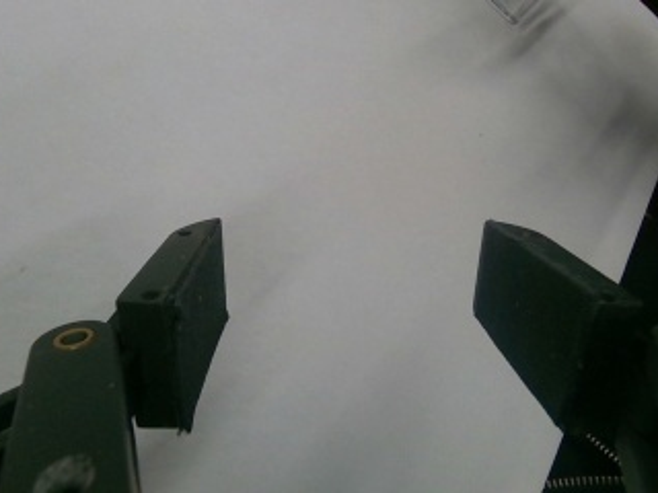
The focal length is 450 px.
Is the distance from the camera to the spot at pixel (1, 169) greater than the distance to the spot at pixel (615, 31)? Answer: No
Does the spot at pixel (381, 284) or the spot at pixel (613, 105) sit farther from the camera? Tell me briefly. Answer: It's the spot at pixel (613, 105).
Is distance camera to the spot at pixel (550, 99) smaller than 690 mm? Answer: Yes
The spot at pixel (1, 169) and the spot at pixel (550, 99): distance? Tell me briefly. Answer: Estimated: 317 mm.
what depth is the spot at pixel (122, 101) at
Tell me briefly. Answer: Looks like 166 mm.
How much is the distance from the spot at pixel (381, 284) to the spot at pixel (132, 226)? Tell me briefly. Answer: Around 98 mm, point to point.
